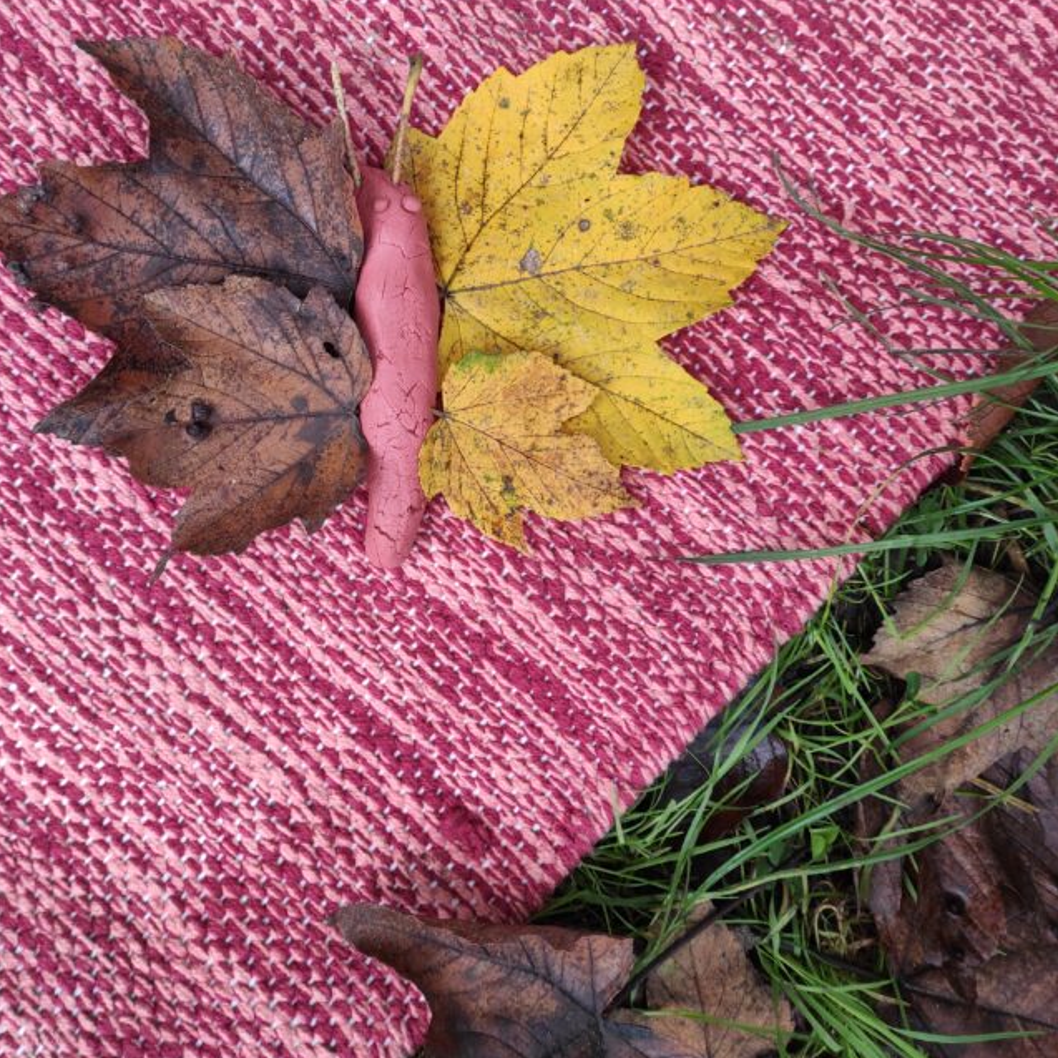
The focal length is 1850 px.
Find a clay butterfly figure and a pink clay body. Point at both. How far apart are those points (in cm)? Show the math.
Clay butterfly figure: at (381, 298), depth ≈ 41.9 cm
Pink clay body: at (397, 359), depth ≈ 42.0 cm
Offset in the image plane ≈ 1.4 cm
Depth offset = 42.0 - 41.9 = 0.1 cm
Distance = √(offset in the image plane² + depth offset²) = √(1.4² + 0.1²) = 1.4 cm
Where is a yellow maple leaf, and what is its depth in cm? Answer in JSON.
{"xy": [583, 248], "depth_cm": 42.1}
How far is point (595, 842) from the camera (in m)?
0.447
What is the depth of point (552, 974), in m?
0.429
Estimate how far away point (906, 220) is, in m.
0.446
